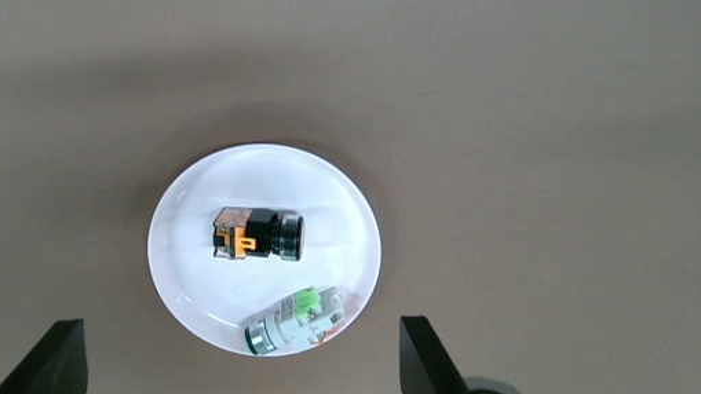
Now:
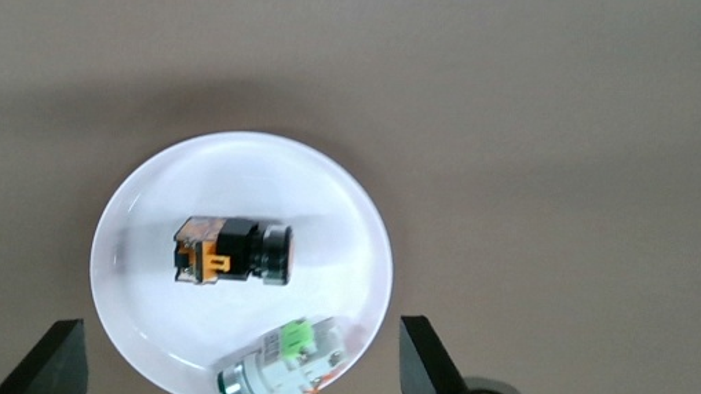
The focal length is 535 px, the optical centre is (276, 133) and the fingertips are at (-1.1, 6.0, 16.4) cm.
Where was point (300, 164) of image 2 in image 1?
[311, 168]
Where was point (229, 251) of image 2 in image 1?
[255, 234]
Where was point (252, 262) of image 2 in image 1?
[272, 243]
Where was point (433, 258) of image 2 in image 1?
[415, 241]
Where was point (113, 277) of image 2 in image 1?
[165, 254]
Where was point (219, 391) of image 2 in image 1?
[246, 342]
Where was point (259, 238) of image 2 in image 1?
[278, 224]
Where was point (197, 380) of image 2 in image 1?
[229, 334]
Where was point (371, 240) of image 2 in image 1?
[366, 227]
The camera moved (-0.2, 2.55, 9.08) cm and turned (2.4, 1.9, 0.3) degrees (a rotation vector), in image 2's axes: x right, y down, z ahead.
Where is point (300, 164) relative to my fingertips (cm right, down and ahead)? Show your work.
Match in image 1: (311, 168)
Lens distortion: small
Without the rotation = (311, 168) rotated by (-2.4, -1.9, -0.3) degrees = (294, 190)
Disparity in y = 190 - 164 = 26 px
Pixels from centre = 190 - 133 = 57 px
Depth = (focal length * move down - pixels from centre * move ahead) / disparity = (535 * 2.55 - 57 * 9.08) / 26 = (1364.25 - 517.56) / 26 = 846.69 / 26 = 32.6 cm
Right of the camera = (x - centre x) * depth / focal length = (300 - 276) * 32.6 / 535 = 1.5 cm
Down from the camera = (y - centre y) * depth / focal length = (164 - 133) * 32.6 / 535 = 1.9 cm
From the fingertips = (right, down, depth) - fingertips = (1.5, 1.9, 32.6) - (-1.1, 6.0, 16.4) = (2.6, -4.1, 16.2) cm
Between the fingers? no
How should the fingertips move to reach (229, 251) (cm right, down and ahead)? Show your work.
Match in image 1: (255, 234)
Lens distortion: small
Without the rotation = (255, 234) rotated by (-2.4, -1.9, -0.3) degrees = (238, 258)
Disparity in x = 238 - 229 = 9 px, too small to triangulate
Depth by eye ~ 30.2 cm
Right of the camera = (x - centre x) * depth / focal length = (229 - 276) * 30.2 / 535 = -2.7 cm
Down from the camera = (y - centre y) * depth / focal length = (251 - 133) * 30.2 / 535 = 6.7 cm
From the fingertips = (right, down, depth) - fingertips = (-2.7, 6.7, 30.2) - (-1.1, 6.0, 16.4) = (-1.6, 0.7, 13.8) cm
Between the fingers? no
